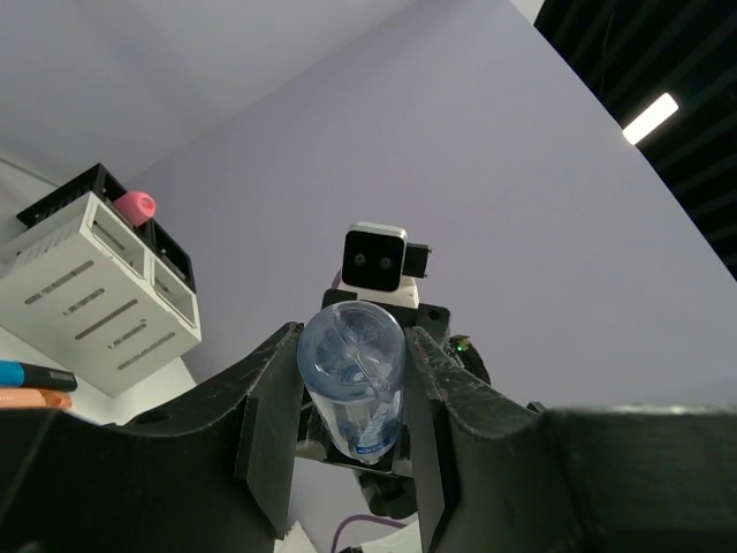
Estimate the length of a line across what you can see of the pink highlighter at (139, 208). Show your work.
True size ≈ 4.1 cm
Edge pixels: (126, 195), (150, 219)
Size in the image = √((150 - 126)² + (219 - 195)²) = 34 px
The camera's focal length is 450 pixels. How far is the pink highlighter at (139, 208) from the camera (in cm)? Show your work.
Distance from the camera = focal length × true size / size in the image = 450 × 4.1 / 34 = 54.3 cm
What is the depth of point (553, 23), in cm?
295.7
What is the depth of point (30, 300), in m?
0.442
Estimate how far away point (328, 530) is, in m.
0.797
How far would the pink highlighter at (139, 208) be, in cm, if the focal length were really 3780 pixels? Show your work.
Distance from the camera = focal length × true size / size in the image = 3780 × 4.1 / 34 = 455.8 cm
